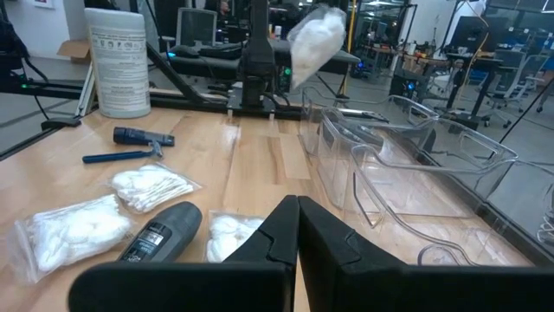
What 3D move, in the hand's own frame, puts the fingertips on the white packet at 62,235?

21.2 centimeters left, 10.6 centimeters down, 12.5 centimeters forward

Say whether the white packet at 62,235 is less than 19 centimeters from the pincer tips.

no

